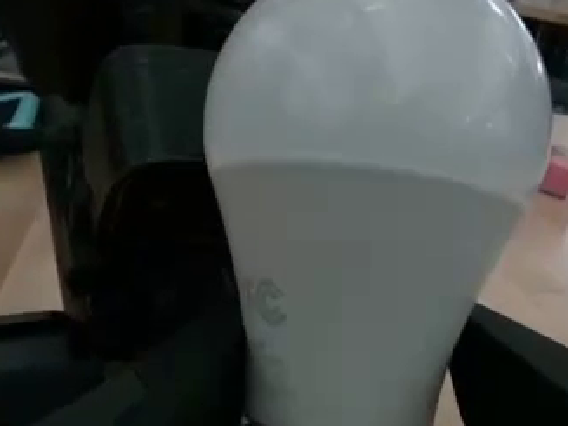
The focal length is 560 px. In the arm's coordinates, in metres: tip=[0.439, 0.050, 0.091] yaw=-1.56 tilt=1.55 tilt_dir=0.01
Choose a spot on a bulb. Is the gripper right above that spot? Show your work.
Bulb: at (381, 113)
Going straight down, the gripper lands: below the picture
Offset right in the picture ~ -0.006 m
Offset up in the picture ~ -0.024 m, after correcting for the viewing angle (in raw pixels, the point is above the landing spot)
Picture right, in the arm's axes = (cos(yaw), sin(yaw)) = (cos(-1.56), sin(-1.56)) = (0.011, -1.000)
Picture up, in the arm's axes = (-sin(yaw), cos(yaw)) = (1.000, 0.011)
Move = offset right * picture right + offset up * picture up = -0.006 * (0.011, -1.000) + (-0.024) * (1.000, 0.011) = (-0.024, 0.006) m
New position = tip + move = (0.439, 0.050) + (-0.024, 0.006) = (0.415, 0.056) m
Length of the move = sqrt((-0.024)**2 + 0.006**2) = 0.025 m
Lined up (within 0.02 m)? 0.025 >= 0.02, so no
